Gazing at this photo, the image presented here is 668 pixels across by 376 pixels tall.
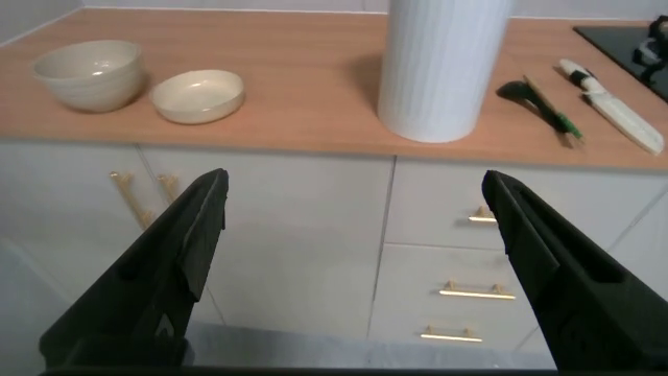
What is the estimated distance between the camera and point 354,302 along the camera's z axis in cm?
78.7

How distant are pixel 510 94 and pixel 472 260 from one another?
0.300m

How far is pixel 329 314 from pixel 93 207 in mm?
562

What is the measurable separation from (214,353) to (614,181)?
104.4cm

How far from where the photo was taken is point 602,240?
0.566 metres

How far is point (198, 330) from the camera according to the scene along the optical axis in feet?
3.441

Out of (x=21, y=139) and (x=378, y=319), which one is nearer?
(x=21, y=139)

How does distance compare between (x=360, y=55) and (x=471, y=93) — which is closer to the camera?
(x=471, y=93)

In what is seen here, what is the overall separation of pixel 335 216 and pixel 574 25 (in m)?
0.746

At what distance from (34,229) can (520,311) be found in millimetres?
1037

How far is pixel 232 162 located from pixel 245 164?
20 millimetres

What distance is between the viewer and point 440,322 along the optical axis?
82.6cm

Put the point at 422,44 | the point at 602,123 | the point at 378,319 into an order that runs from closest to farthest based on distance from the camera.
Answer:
the point at 422,44, the point at 602,123, the point at 378,319

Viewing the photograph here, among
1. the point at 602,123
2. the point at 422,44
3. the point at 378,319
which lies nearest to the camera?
the point at 422,44

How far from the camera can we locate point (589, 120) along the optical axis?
493 mm

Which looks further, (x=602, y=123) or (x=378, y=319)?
(x=378, y=319)

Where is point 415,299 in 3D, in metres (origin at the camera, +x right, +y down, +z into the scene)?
(0.185, 0.249, 0.755)

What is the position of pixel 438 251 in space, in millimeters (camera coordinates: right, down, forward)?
(193, 117, 618)

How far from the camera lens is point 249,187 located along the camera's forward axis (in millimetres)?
535

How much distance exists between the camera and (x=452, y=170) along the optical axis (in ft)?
1.561

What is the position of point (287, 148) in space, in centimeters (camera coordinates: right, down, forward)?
(-5.8, -4.9, 44.4)

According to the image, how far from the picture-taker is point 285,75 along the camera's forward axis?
1.871ft

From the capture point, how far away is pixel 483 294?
0.692 m
